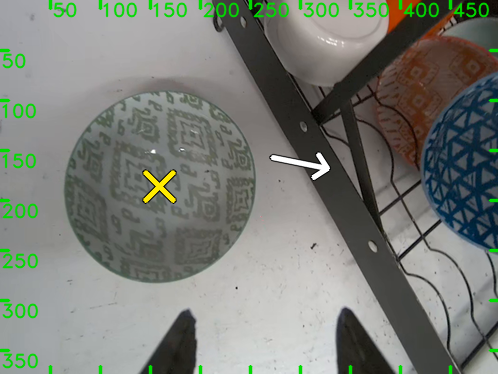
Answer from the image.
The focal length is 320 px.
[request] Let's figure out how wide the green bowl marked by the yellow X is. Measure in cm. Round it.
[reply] 12
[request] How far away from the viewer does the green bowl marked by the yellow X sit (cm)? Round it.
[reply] 25
